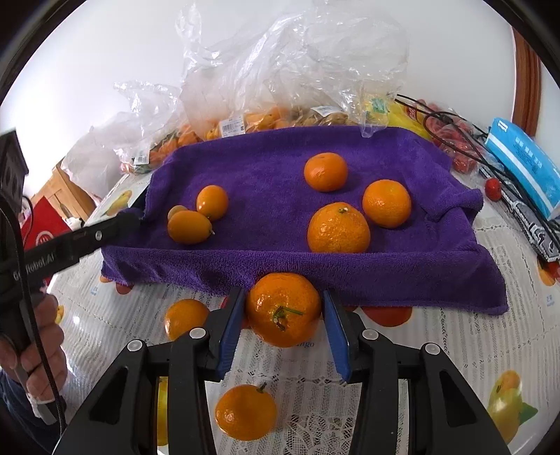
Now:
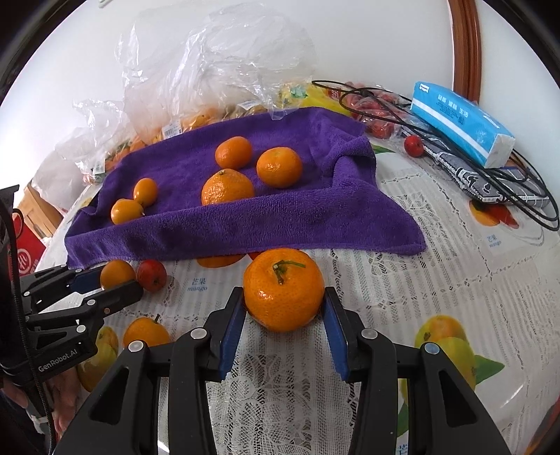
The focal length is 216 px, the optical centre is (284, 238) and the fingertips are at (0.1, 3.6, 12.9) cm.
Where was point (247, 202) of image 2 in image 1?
[384, 258]
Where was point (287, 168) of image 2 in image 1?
[402, 209]
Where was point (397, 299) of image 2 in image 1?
[485, 358]
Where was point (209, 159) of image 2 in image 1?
[286, 169]
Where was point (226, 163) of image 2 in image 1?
[322, 185]
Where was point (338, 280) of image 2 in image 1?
[445, 339]
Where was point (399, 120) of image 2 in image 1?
[480, 158]
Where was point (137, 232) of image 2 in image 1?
[219, 267]
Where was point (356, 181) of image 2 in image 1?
[479, 246]
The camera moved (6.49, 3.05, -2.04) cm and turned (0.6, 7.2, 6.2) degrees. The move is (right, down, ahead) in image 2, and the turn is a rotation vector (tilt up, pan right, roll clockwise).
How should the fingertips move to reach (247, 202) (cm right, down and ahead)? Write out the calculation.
In image 1: (384, 258)
Lens distortion: small
Without the rotation = (384, 258) rotated by (-0.6, -7.2, -6.2) degrees = (354, 250)
Disparity in x = 354 - 247 = 107 px
Pixels from centre = 354 - 284 = 70 px
Depth = (focal length × move right - pixels from centre × move ahead) / disparity = (216 × 6.49 - 70 × (-2.04)) / 107 = (1401.84 - (-142.8)) / 107 = 1544.64 / 107 = 14.4 cm
Right of the camera = (x - centre x) × depth / focal length = (247 - 284) × 14.4 / 216 = -2.5 cm
Down from the camera = (y - centre y) × depth / focal length = (202 - 238) × 14.4 / 216 = -2.4 cm
From the fingertips = (right, down, depth) - fingertips = (-2.5, -2.4, 14.4) - (0.1, 3.6, 12.9) = (-2.6, -6.0, 1.5) cm
Between the fingers? no
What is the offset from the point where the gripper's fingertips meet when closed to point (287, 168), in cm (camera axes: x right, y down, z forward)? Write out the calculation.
In image 1: (402, 209)
Lens distortion: too large to triangulate
Depth by eye ≈ 17.7 cm
Right of the camera ≈ 0.3 cm
Down from the camera ≈ -6.0 cm
From the fingertips = (right, down, depth) - fingertips = (0.3, -6.0, 17.7) - (0.1, 3.6, 12.9) = (0.2, -9.6, 4.8) cm
Between the fingers? no
